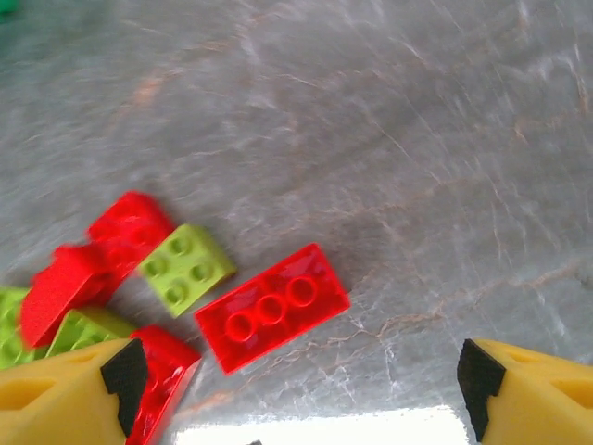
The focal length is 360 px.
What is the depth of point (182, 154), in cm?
19.4
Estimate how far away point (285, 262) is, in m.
0.160
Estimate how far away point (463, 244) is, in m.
0.170
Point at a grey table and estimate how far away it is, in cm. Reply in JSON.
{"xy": [417, 138], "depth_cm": 17.7}
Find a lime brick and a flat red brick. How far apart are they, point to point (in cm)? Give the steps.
Lime brick: at (186, 268), depth ≈ 16.9 cm
Flat red brick: at (271, 306), depth ≈ 16.2 cm
Difference across the image ≈ 4.3 cm
Depth difference = 16.9 − 16.2 = 0.7 cm
Total distance = √(difference across the image² + depth difference²) = √(4.3² + 0.7²) = 4.4 cm
